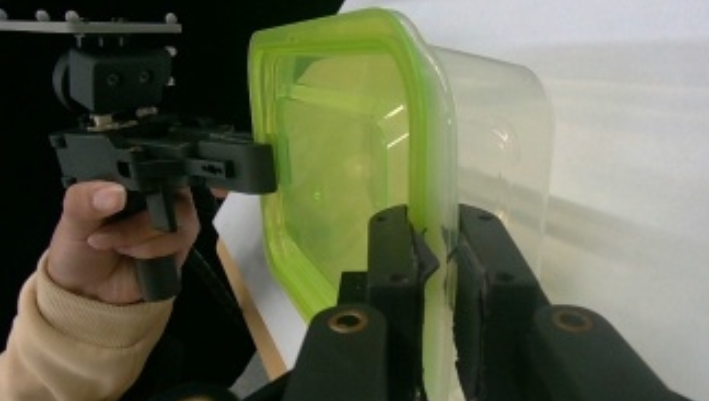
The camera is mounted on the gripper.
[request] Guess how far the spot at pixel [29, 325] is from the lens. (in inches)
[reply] 13.3 inches
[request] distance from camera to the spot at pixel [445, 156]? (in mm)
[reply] 95 millimeters
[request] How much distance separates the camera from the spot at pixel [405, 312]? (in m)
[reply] 0.075 meters
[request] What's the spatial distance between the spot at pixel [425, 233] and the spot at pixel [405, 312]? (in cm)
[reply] 2.6 centimeters
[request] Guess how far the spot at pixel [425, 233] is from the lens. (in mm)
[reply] 98 millimeters
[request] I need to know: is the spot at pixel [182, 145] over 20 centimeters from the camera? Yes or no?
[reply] yes
